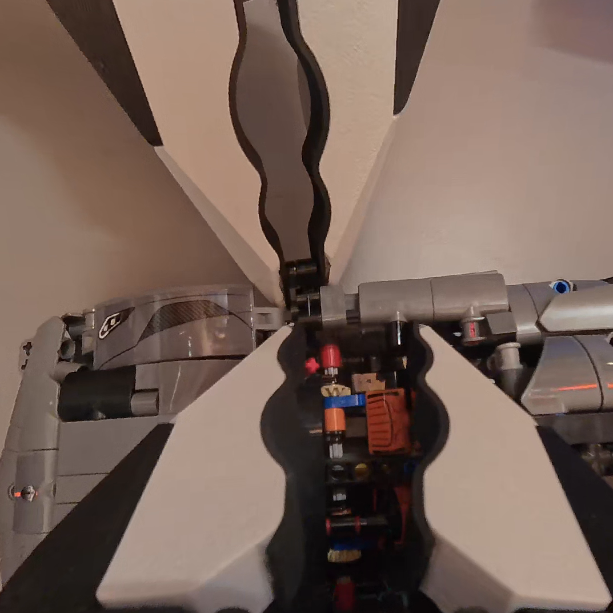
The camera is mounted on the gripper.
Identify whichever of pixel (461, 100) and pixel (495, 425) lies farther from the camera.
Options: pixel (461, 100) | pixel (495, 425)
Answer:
pixel (461, 100)
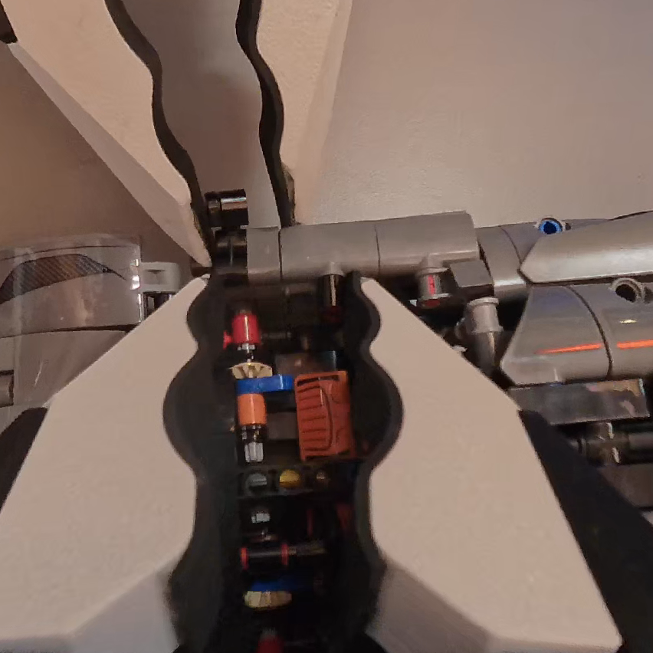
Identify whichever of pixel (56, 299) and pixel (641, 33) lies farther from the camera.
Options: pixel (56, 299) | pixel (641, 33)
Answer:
pixel (641, 33)
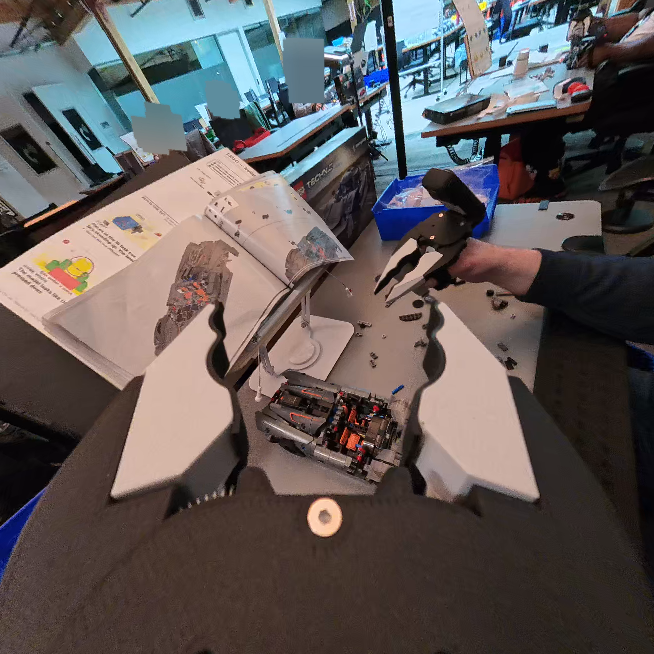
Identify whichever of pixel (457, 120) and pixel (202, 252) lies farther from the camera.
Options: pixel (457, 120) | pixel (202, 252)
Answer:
pixel (457, 120)
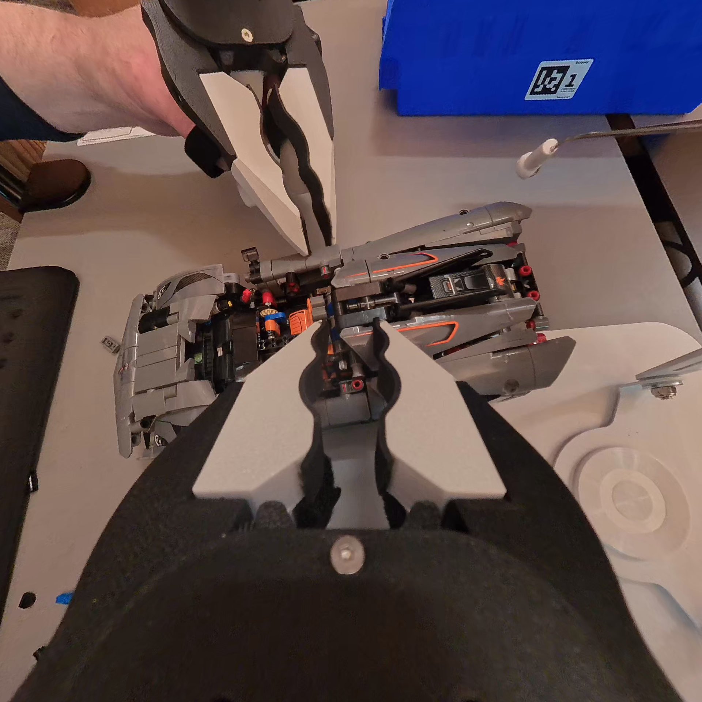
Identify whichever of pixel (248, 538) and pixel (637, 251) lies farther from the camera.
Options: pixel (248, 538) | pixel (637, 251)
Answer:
pixel (637, 251)
